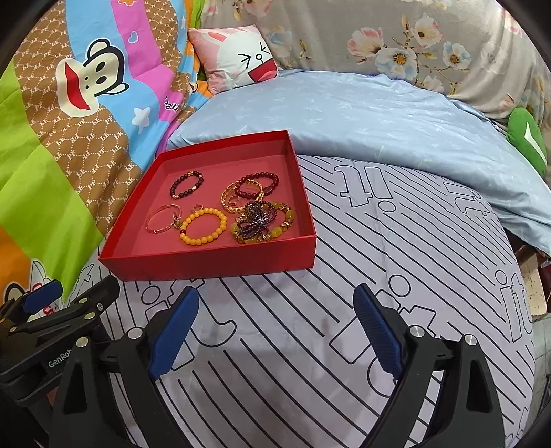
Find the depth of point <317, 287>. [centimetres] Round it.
20 cm from the camera.
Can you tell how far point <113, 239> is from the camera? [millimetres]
209 mm.
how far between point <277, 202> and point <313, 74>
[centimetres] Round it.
My estimate is 85 cm.
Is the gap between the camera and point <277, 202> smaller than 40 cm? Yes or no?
yes
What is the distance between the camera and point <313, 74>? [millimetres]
The camera is 765 mm from point <313, 74>.
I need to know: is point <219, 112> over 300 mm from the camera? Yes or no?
yes
